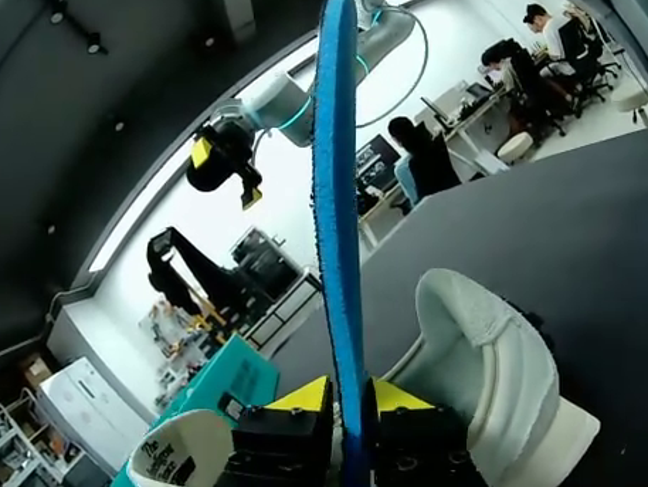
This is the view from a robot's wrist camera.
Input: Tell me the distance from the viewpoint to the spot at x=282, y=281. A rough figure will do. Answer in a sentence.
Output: The spot at x=282, y=281 sits 272 cm from the camera.
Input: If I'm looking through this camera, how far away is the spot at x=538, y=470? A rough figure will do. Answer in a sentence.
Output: From the lens, the spot at x=538, y=470 is about 8 cm away.
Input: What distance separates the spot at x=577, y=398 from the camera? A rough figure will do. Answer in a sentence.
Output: Seen from the camera, the spot at x=577, y=398 lies at a depth of 11 cm.
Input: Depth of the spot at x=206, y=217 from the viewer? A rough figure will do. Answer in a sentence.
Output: Looking through the camera, the spot at x=206, y=217 is about 309 cm away.
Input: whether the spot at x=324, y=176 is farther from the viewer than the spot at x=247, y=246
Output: No.
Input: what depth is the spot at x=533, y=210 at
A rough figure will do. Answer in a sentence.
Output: Along the camera's viewing axis, the spot at x=533, y=210 is 31 cm out.
